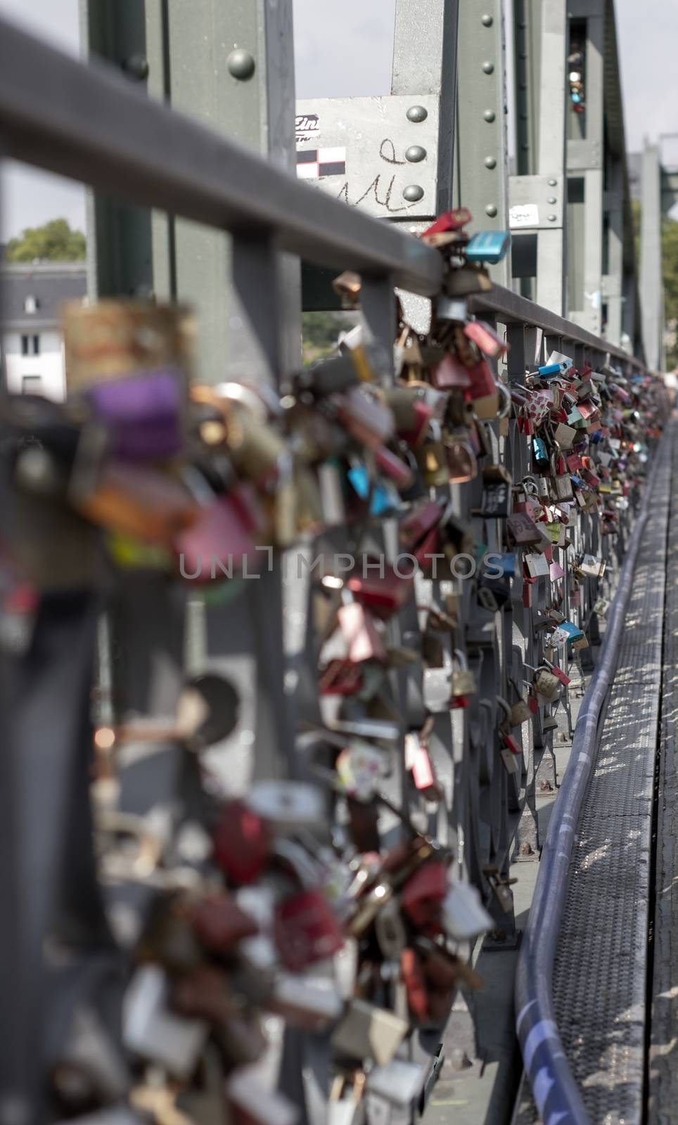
The camera depth at the red padlock at (306, 931) is 43 inches.
The straight-line distance between the padlock at (125, 340) and the silver padlock at (160, 1025) is 12 inches.
In this image, the depth of the purple padlock at (142, 414) is roughly 35 inches.
